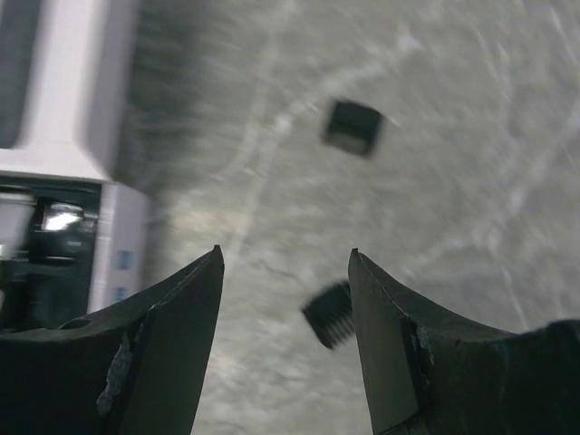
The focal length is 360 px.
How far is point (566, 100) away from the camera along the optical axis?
0.325m

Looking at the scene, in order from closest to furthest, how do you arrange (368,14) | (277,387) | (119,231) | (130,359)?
1. (130,359)
2. (119,231)
3. (277,387)
4. (368,14)

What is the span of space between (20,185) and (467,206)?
0.377 metres

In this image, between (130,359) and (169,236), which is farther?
(169,236)

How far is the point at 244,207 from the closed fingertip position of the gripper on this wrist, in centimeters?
18.3

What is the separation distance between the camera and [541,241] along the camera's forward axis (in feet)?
1.030

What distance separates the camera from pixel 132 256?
1.007ft

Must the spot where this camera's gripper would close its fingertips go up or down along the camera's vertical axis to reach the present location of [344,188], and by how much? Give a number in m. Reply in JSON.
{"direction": "up", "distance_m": 0.043}

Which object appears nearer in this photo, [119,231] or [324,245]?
[119,231]

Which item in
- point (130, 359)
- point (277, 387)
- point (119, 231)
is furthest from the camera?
point (277, 387)

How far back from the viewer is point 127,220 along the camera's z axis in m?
0.293

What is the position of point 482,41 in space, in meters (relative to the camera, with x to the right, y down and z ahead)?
(0.175, -0.165, 0.333)

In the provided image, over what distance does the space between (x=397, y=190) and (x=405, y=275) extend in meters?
0.076

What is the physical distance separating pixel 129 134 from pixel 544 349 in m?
0.363

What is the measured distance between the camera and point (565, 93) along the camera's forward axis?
32.5cm

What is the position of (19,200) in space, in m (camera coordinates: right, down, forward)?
(-0.224, -0.012, 0.284)

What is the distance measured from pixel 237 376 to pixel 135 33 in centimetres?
33.8

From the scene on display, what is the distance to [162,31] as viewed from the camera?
0.344 m

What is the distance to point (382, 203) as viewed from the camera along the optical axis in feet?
1.056

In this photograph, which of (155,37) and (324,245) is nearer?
(324,245)

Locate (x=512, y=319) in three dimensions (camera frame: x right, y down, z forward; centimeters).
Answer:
(18.9, 9.1, 30.9)

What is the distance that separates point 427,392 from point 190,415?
7.9cm

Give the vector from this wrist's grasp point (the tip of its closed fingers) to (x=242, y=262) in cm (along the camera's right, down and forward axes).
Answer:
(-4.4, 2.4, 17.2)

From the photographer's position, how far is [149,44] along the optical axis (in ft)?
1.126

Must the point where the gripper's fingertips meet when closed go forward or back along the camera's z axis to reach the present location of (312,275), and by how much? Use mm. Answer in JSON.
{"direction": "forward", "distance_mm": 169}

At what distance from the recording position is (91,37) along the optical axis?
11.63 inches

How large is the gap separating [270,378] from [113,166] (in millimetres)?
240
